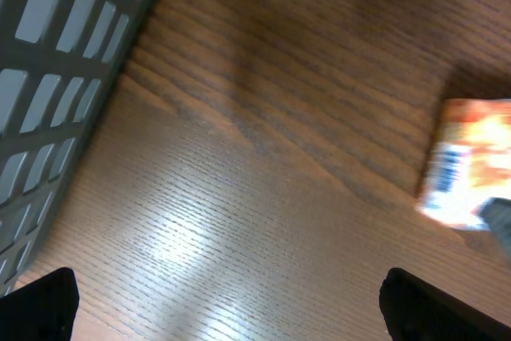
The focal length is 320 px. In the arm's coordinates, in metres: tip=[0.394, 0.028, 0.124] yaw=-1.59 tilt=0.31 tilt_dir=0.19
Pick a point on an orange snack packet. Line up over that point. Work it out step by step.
Orange snack packet: pixel (483, 168)
Going straight down, the gripper lands at: (238, 192)
Error right in the image ≈ 0.142 m
Error up in the image ≈ 0.026 m
Image right, in the arm's axes = (cos(yaw), sin(yaw)) = (cos(-1.59), sin(-1.59)) = (-0.019, -1.000)
Image up, in the arm's axes = (-sin(yaw), cos(yaw)) = (1.000, -0.019)
Move = error right × image right + error up × image up = 0.142 × (-0.019, -1.000) + 0.026 × (1.000, -0.019) = (0.023, -0.142) m
New position = tip + move = (0.394, 0.028) + (0.023, -0.142) = (0.417, -0.114) m
Distance to move = √(0.023² + (-0.142)²) = 0.144 m
Lined up before moving (within 0.02 m)? 0.144 ≥ 0.02, so no
